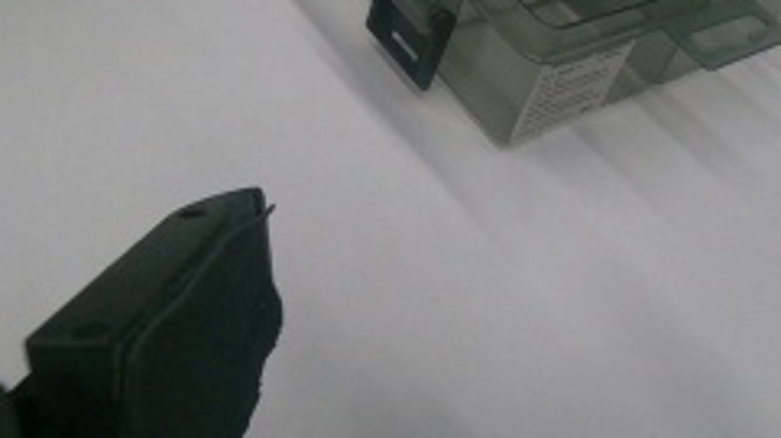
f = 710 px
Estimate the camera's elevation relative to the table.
5.2 inches.
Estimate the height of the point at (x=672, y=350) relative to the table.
0.0 inches.
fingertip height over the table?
1.9 inches.
